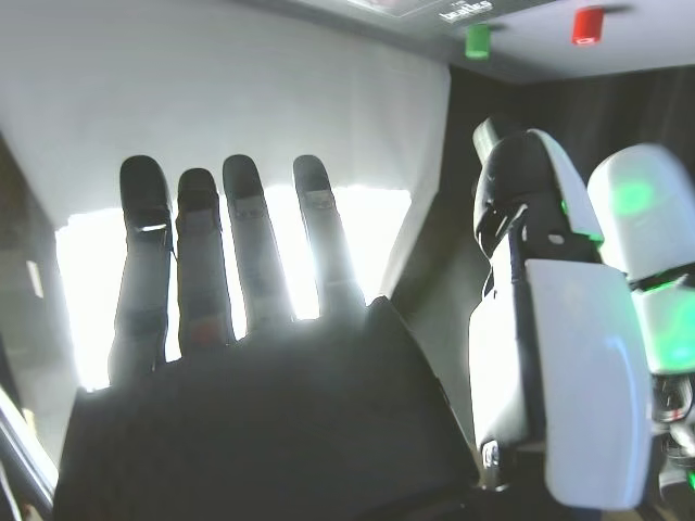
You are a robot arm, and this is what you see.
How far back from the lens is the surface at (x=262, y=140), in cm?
47.2 cm

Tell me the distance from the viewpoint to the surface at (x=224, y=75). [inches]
16.3 in

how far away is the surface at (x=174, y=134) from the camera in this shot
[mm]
412 mm

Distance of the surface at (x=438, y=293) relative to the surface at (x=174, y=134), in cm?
67.0 cm

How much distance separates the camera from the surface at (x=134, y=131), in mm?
389 mm

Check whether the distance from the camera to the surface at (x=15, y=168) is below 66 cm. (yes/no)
yes

